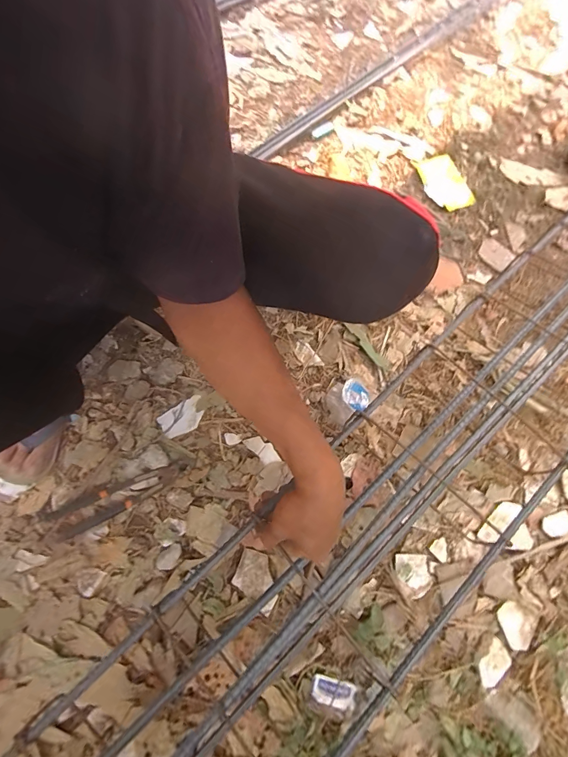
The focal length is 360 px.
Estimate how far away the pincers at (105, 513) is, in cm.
57.1
